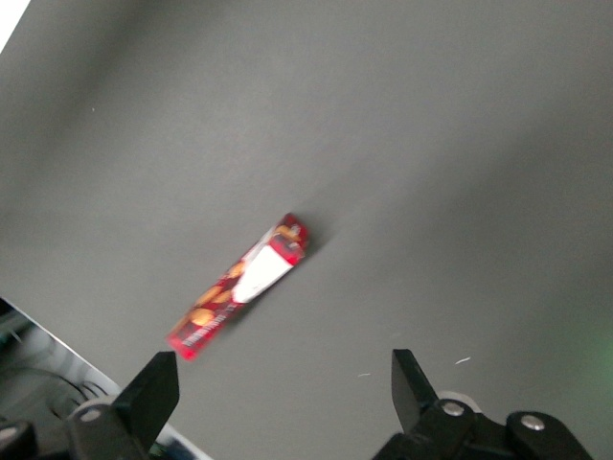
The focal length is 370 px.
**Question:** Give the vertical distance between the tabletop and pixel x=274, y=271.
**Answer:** ~3.4 inches

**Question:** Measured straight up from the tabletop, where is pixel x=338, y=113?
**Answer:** ~0.0 inches

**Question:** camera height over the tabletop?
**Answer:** ~19.9 inches

